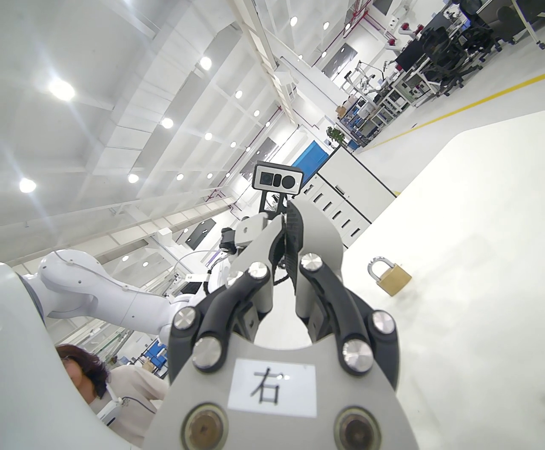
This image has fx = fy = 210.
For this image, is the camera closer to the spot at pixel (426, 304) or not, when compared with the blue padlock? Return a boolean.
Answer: no blue padlock in view
